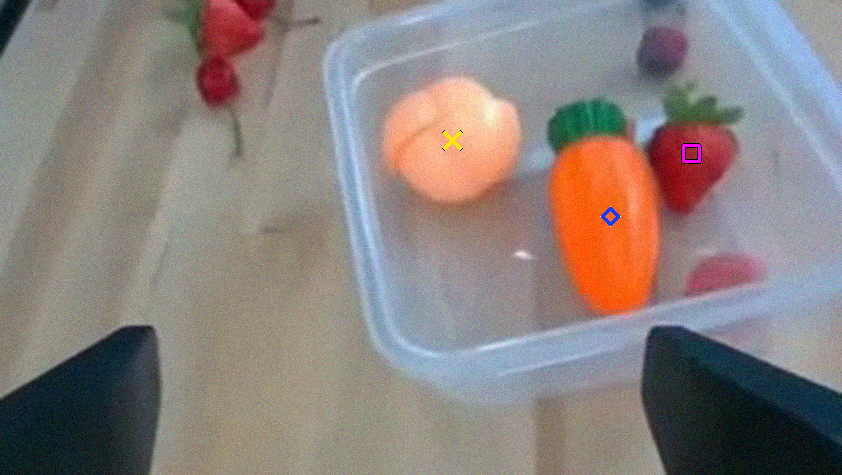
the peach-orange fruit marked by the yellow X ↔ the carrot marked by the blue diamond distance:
6.8 cm
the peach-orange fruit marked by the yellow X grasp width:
5.4 cm
